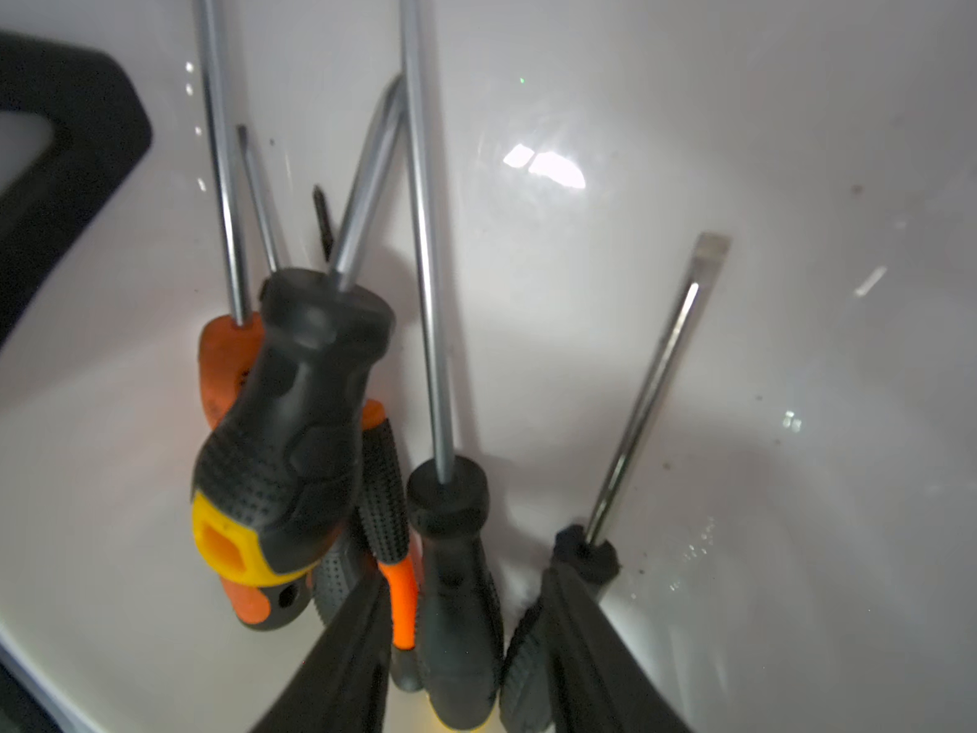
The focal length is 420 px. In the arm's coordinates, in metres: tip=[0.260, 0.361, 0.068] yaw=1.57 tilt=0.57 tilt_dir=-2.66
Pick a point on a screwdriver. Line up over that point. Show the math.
Screwdriver: at (460, 623)
Where the gripper would land: (473, 580)
Gap right in the image: about -0.005 m
Gap up in the image: about -0.013 m
Image right, in the arm's axes = (cos(yaw), sin(yaw)) = (cos(1.57), sin(1.57)) = (0.001, 1.000)
Image up, in the arm's axes = (-sin(yaw), cos(yaw)) = (-1.000, 0.001)
Move = gap right * image right + gap up * image up = -0.005 * (0.001, 1.000) + (-0.013) * (-1.000, 0.001) = (0.013, -0.005) m
Goal = tip + move = (0.260, 0.361) + (0.013, -0.005) = (0.273, 0.356) m
Distance to move = sqrt(0.013^2 + (-0.005)^2) = 0.014 m
Already lined up (within 0.02 m)? 0.014 < 0.02, so yes
